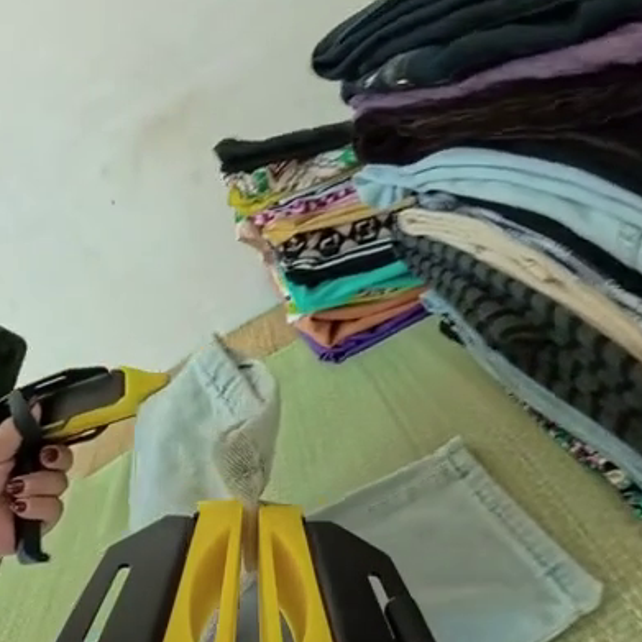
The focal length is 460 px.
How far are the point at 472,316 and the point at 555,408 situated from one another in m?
0.11

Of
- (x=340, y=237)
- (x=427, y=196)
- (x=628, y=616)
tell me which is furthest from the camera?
(x=340, y=237)

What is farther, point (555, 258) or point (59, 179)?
point (59, 179)

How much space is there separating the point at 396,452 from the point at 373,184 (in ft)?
0.98

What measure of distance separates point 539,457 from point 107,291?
40.48 inches

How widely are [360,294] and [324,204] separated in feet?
0.47

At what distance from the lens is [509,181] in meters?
0.36

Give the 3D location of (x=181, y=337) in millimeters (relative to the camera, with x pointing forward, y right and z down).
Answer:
(1159, -350, 30)

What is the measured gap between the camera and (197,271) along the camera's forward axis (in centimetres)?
112.6

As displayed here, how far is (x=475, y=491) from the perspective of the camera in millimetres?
373

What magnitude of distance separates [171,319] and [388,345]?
638mm

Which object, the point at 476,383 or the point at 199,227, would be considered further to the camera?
the point at 199,227

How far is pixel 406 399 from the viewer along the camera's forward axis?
0.56 metres

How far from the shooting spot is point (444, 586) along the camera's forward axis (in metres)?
0.30

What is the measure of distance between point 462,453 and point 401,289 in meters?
0.35

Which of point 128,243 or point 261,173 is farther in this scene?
point 128,243

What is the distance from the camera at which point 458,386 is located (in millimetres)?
536

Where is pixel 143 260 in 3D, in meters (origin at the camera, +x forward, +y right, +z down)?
(1.094, -0.413, -0.166)

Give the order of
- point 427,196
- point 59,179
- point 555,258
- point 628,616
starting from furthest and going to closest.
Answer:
point 59,179, point 427,196, point 555,258, point 628,616

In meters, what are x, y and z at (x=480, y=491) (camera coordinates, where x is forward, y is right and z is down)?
(0.371, 0.141, 0.136)

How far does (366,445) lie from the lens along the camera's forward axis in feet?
1.70

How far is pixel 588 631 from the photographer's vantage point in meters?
0.22

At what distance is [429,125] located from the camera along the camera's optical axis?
426mm
